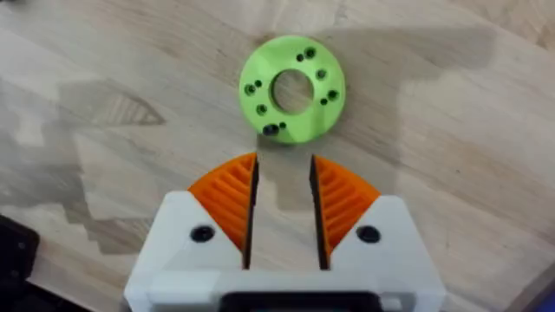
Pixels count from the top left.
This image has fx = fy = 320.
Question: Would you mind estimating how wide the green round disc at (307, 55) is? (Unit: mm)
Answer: 88 millimetres.

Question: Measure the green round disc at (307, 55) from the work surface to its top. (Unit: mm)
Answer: 19 millimetres.

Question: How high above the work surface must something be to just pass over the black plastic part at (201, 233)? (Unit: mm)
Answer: 192 millimetres.

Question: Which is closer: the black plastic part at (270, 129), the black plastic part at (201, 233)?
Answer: The black plastic part at (201, 233).

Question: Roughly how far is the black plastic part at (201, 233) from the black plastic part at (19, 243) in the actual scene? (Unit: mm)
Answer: 354 millimetres.

